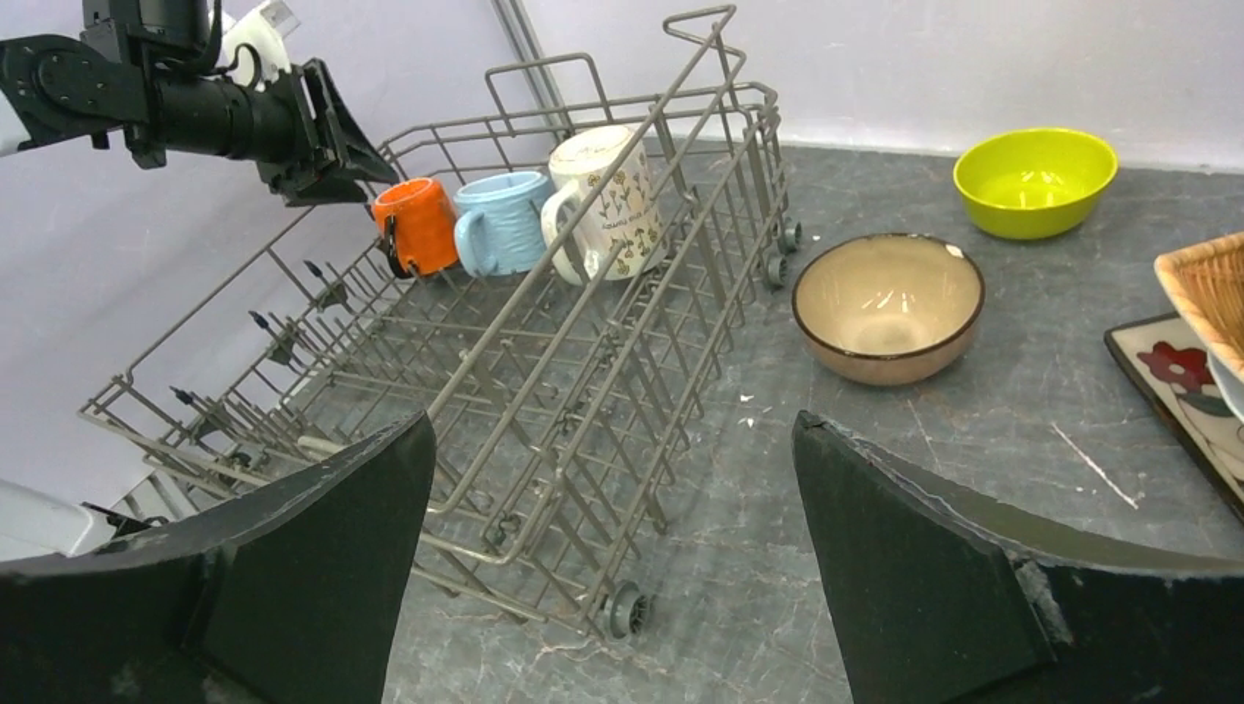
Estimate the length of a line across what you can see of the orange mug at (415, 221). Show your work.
Actual size ≈ 10.3 cm
Edges: (402, 184), (435, 272)
Size in the image = √((435 - 402)² + (272 - 184)²) = 94 px
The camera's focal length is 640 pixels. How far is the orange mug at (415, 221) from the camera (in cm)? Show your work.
Depth = focal length · actual size / size in the image = 640 · 10.3 / 94 = 70.1 cm
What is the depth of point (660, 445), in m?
0.41
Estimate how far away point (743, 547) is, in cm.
43.0
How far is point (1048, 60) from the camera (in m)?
0.56
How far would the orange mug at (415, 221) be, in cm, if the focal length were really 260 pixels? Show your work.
Depth = focal length · actual size / size in the image = 260 · 10.3 / 94 = 28.5 cm
